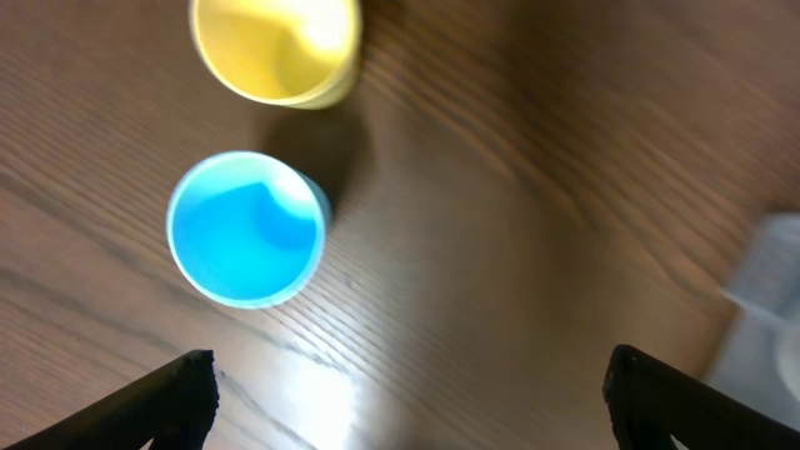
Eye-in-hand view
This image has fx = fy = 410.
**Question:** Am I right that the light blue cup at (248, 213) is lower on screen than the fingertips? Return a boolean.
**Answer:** false

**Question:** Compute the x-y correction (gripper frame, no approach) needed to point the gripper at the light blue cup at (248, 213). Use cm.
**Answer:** left by 10.5 cm, then down by 4.1 cm

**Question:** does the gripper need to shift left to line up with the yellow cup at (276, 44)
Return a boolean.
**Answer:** true

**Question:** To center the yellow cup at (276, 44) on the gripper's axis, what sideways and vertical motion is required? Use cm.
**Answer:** left by 8.4 cm, then up by 6.3 cm

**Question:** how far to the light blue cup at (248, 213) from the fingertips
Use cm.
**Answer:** 21.3 cm

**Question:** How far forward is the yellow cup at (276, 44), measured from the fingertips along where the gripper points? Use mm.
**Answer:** 225 mm

